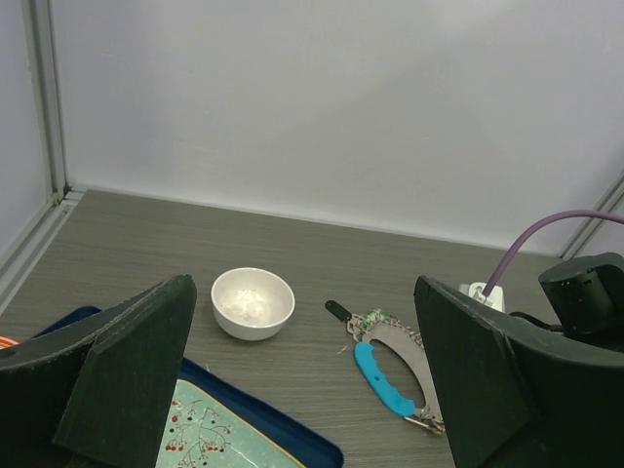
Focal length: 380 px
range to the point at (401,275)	72 cm
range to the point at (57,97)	61 cm
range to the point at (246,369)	47 cm
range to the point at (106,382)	8 cm
